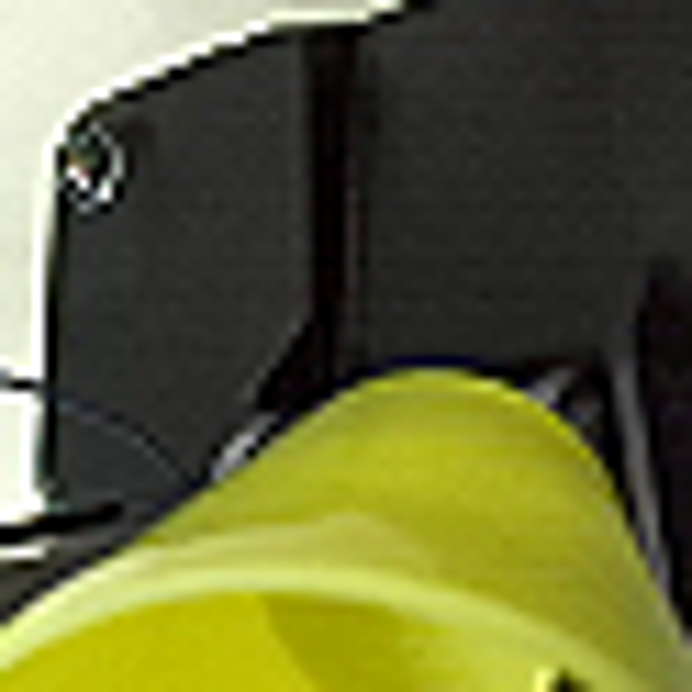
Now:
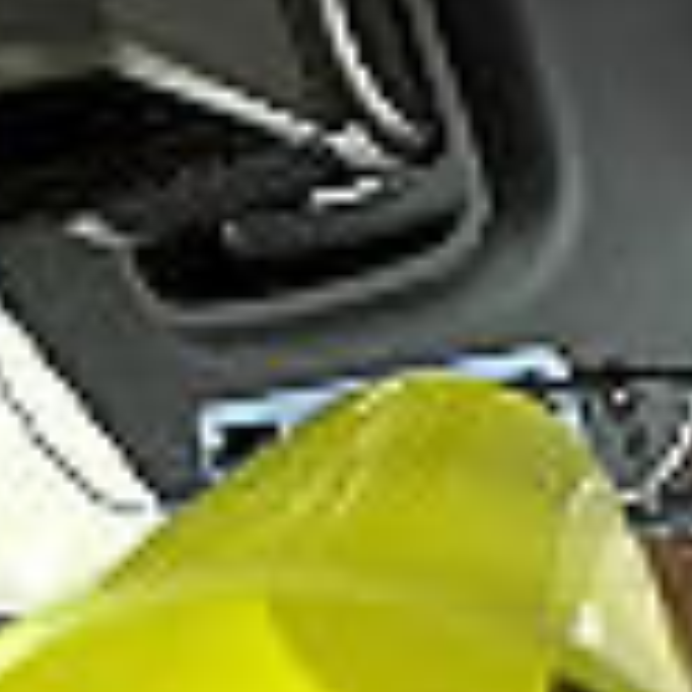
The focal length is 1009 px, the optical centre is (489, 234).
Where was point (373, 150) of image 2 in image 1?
hidden
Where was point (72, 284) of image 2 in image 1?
hidden
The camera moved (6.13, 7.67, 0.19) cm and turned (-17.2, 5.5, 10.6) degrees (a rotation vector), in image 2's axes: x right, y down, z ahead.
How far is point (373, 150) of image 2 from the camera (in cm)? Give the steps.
Same point in image 1: hidden, so can't triangulate
Estimated depth ≈ 40.6 cm
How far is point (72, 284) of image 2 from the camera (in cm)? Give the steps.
Same point in image 1: hidden, so can't triangulate
Estimated depth ≈ 58.5 cm
